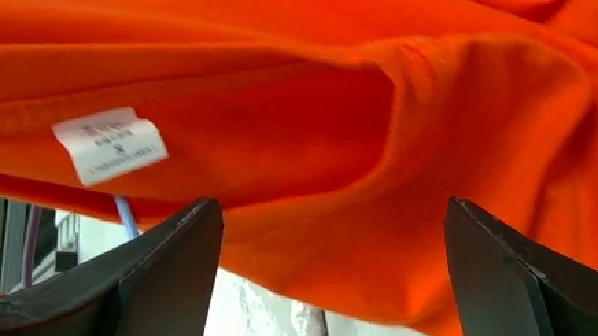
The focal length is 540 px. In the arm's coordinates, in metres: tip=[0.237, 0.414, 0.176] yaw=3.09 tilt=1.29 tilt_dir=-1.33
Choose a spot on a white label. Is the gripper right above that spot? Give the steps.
White label: pixel (111, 143)
Where the gripper would land: (565, 247)
Gap right in the picture ≈ -0.045 m
Gap up in the picture ≈ 0.020 m
Picture right, in the arm's axes = (cos(yaw), sin(yaw)) = (cos(3.09), sin(3.09)) = (-0.999, 0.052)
Picture up, in the arm's axes = (-sin(yaw), cos(yaw)) = (-0.052, -0.999)
Move = gap right · picture right + gap up · picture up = -0.045 · (-0.999, 0.052) + 0.020 · (-0.052, -0.999) = (0.044, -0.022) m
Goal = tip + move = (0.237, 0.414) + (0.044, -0.022) = (0.281, 0.392) m
Length of the move = √(0.044² + (-0.022)²) = 0.049 m
Lined up (within 0.02 m)? 0.049 ≥ 0.02, so no
